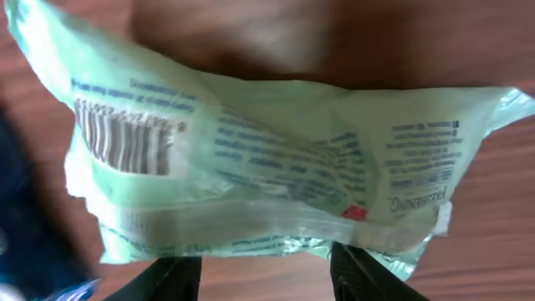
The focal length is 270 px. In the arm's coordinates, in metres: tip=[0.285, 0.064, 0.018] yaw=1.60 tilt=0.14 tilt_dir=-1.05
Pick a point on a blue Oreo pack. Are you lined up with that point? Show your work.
Blue Oreo pack: pixel (43, 272)
Where the gripper would land: (264, 248)
Error right in the picture ≈ -0.121 m
Error up in the picture ≈ -0.051 m
Picture right, in the arm's axes = (cos(yaw), sin(yaw)) = (cos(1.60), sin(1.60)) = (-0.029, 1.000)
Picture up, in the arm's axes = (-sin(yaw), cos(yaw)) = (-1.000, -0.029)
Move = error right × picture right + error up × picture up = -0.121 × (-0.029, 1.000) + (-0.051) × (-1.000, -0.029) = (0.055, -0.120) m
Goal = tip + move = (0.285, 0.064) + (0.055, -0.120) = (0.340, -0.056) m
Distance to move = √(0.055² + (-0.120)²) = 0.132 m
Lined up (within 0.02 m)? 0.132 ≥ 0.02, so no
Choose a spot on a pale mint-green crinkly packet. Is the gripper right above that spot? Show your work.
Pale mint-green crinkly packet: pixel (357, 146)
Where the gripper would land: (264, 248)
Error right in the picture ≈ 0.028 m
Error up in the picture ≈ 0.034 m
Picture right, in the arm's axes = (cos(yaw), sin(yaw)) = (cos(1.60), sin(1.60)) = (-0.029, 1.000)
Picture up, in the arm's axes = (-sin(yaw), cos(yaw)) = (-1.000, -0.029)
Move = error right × picture right + error up × picture up = 0.028 × (-0.029, 1.000) + 0.034 × (-1.000, -0.029) = (-0.035, 0.027) m
Goal = tip + move = (0.285, 0.064) + (-0.035, 0.027) = (0.250, 0.091) m
Distance to move = √((-0.035)² + 0.027²) = 0.044 m
Lined up (within 0.02 m)? 0.044 ≥ 0.02, so no
